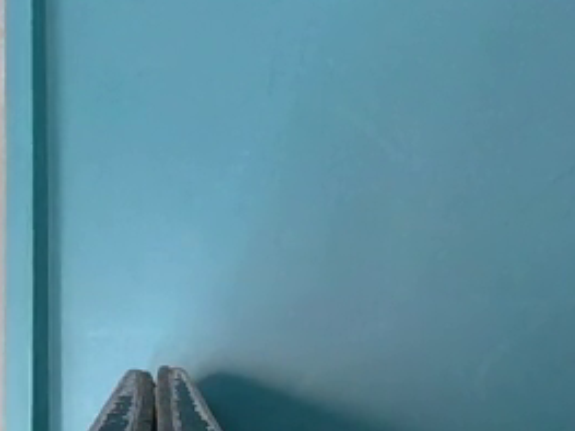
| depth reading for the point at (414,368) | 5.4 in |
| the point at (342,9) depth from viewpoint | 5.9 in |
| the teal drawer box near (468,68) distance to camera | 5.5 in |
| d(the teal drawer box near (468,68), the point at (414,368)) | 1.9 in |
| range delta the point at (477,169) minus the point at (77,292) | -0.9 in |
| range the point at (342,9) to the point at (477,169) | 1.4 in |
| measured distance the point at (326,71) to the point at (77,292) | 2.4 in |
